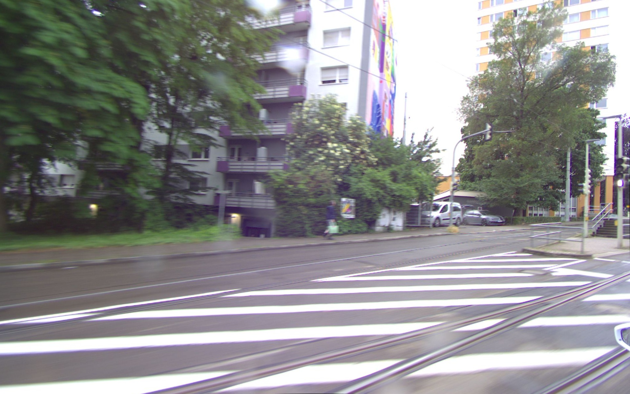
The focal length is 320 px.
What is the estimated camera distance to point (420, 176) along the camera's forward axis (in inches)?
791

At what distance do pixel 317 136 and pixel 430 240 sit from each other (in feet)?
27.6

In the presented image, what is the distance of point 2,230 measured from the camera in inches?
494

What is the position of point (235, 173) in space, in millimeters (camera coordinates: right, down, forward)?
(-6678, -2036, 26435)

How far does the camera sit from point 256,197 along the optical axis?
24.5 meters

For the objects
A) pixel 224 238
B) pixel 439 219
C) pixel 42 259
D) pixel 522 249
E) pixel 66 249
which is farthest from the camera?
pixel 439 219

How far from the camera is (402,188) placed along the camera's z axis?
1886cm

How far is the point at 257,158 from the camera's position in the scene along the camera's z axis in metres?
24.8

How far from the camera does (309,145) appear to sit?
58.5 feet

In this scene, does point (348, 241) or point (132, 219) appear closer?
point (348, 241)

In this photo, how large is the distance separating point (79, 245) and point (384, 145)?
16.3 metres

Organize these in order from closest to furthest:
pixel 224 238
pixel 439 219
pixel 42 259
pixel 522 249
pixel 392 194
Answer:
pixel 42 259 → pixel 522 249 → pixel 224 238 → pixel 392 194 → pixel 439 219

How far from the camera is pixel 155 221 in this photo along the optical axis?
648 inches

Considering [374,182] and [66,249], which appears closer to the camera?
[66,249]

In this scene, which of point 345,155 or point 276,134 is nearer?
point 345,155

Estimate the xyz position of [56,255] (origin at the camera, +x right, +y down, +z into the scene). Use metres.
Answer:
(-7.10, 1.48, 8.80)

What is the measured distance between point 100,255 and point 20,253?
88.7 inches

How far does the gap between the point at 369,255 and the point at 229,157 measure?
65.5 feet

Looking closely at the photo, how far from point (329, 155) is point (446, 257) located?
30.7ft

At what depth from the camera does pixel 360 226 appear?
1770cm

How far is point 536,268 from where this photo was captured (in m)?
7.79

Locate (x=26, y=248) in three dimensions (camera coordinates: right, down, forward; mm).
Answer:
(-8791, 1417, 9746)

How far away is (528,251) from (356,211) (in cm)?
904
